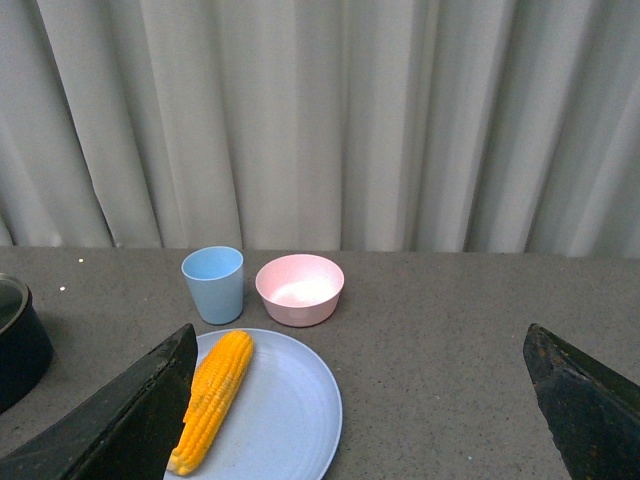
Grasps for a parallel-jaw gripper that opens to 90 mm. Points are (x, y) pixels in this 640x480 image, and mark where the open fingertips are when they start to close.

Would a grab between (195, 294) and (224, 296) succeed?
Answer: No

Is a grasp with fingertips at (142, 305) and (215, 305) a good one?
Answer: No

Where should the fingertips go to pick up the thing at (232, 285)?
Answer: [[180, 287], [250, 274]]

